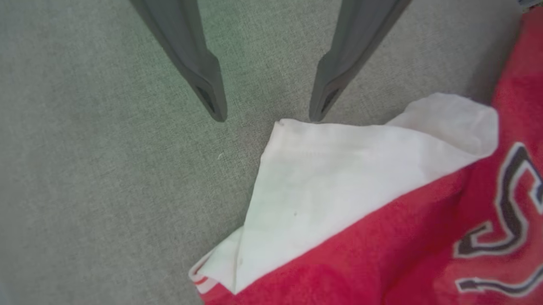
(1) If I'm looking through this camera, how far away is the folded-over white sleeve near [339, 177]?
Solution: 104 mm
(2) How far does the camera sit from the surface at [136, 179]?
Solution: 129 mm
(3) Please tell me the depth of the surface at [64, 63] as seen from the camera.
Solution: 133 mm
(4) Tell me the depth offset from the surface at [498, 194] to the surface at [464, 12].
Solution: 42 mm
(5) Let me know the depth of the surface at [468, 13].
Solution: 133 mm
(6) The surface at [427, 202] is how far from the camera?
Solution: 118 mm
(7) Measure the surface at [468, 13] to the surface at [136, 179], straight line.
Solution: 242 mm
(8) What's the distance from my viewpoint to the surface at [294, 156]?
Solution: 112 mm
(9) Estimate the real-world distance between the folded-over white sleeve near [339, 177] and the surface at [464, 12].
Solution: 145 mm
